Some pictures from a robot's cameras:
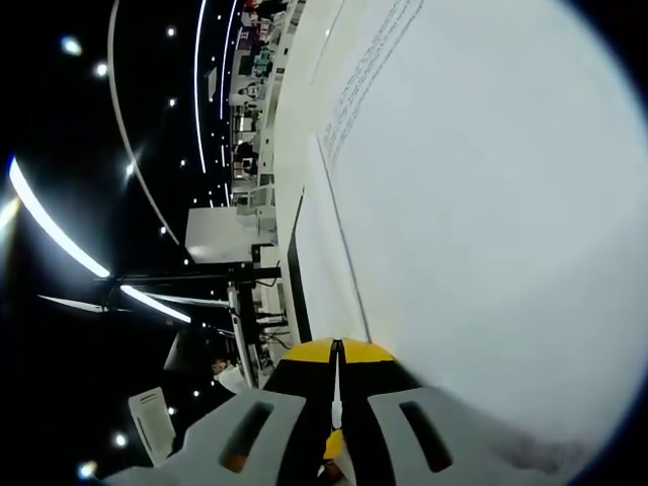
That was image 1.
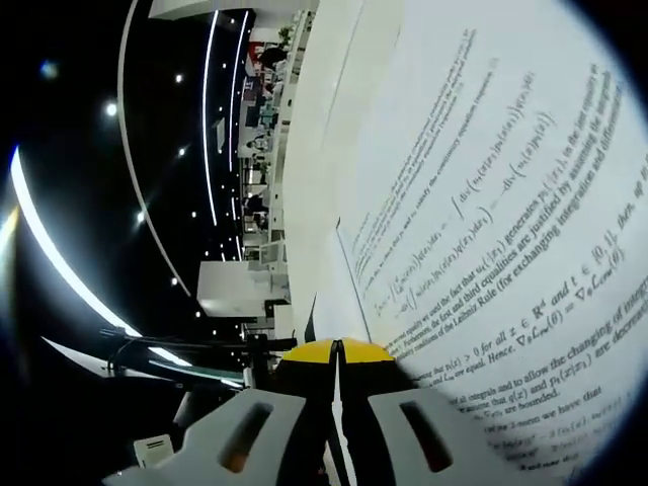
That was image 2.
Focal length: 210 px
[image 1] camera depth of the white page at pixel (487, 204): 4 centimetres
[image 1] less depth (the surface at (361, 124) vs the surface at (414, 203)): the surface at (414, 203)
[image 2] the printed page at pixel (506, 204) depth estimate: 4 centimetres
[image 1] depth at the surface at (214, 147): 459 centimetres
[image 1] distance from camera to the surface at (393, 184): 8 centimetres
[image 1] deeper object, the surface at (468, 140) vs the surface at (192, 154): the surface at (192, 154)
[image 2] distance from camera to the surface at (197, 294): 388 centimetres
